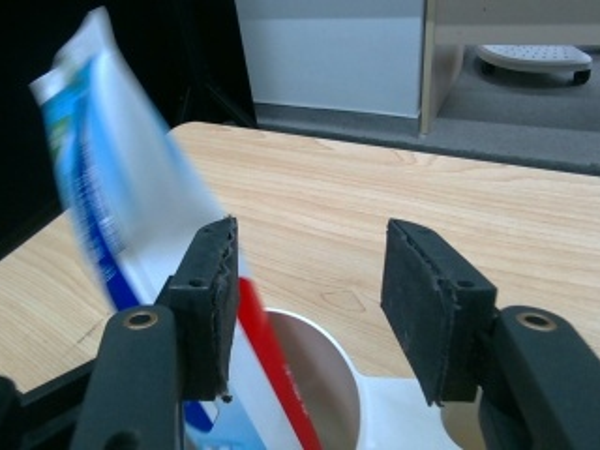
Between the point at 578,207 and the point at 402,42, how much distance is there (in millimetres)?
1233

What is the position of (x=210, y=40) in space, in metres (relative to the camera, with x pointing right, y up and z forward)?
(-0.308, 0.636, 1.382)

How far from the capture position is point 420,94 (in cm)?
146.5

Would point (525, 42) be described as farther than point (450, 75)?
No

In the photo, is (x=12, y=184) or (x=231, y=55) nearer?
(x=12, y=184)

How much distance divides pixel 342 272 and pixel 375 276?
0.077ft

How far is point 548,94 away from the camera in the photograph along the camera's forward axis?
5.213ft

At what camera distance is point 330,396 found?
0.496 feet

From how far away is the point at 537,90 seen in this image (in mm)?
1625

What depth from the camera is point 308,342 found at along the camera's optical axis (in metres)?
0.148

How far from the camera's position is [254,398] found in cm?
12.8

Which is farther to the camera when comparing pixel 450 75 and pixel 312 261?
pixel 450 75

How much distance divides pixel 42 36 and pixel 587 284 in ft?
4.815

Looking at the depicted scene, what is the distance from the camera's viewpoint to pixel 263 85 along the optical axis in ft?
5.728

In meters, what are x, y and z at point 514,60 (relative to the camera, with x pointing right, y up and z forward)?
(0.841, 0.645, 1.640)

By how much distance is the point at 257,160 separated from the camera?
41.6 cm

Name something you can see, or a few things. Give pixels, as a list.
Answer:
- tube [113, 188]

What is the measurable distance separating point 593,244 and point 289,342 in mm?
235
